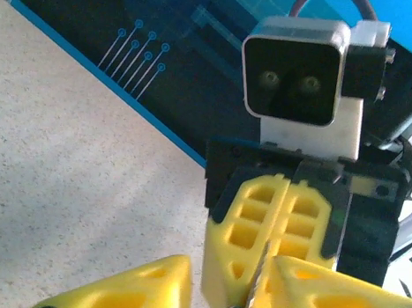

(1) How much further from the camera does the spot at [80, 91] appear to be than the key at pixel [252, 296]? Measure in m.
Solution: About 0.52m
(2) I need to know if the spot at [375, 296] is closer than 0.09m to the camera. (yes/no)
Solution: Yes
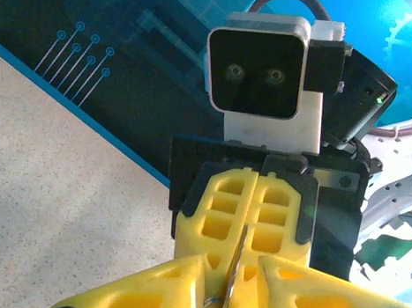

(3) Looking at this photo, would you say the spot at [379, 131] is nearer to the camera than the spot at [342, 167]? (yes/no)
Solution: No
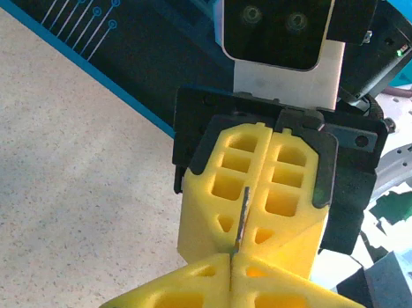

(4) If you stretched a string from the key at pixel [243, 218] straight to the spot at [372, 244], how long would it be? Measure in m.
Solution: About 1.32m
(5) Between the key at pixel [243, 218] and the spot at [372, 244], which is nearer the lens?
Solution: The key at pixel [243, 218]
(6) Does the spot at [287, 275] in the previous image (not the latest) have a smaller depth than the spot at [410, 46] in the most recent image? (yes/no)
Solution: Yes
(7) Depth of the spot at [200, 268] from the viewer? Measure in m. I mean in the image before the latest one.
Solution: About 0.09m
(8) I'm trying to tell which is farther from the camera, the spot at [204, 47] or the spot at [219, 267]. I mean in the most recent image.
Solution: The spot at [204, 47]
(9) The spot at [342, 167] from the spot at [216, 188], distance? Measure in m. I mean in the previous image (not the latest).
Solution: About 0.07m
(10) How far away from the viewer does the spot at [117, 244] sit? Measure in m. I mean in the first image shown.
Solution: About 0.43m
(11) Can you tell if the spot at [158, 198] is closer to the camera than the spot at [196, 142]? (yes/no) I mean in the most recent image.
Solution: No
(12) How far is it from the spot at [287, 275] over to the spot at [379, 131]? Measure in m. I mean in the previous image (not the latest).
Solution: About 0.32m
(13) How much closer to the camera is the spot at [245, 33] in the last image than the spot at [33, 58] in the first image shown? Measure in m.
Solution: 0.47m
